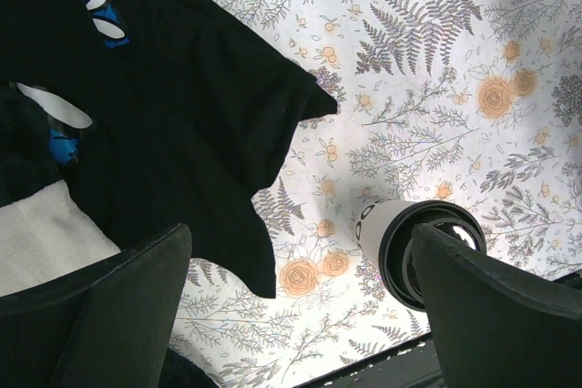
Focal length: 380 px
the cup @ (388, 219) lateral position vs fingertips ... right by 7 cm
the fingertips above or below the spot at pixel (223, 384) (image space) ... above
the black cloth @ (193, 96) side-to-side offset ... left by 10 cm
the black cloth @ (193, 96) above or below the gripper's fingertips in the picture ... above
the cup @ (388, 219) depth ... 30 cm
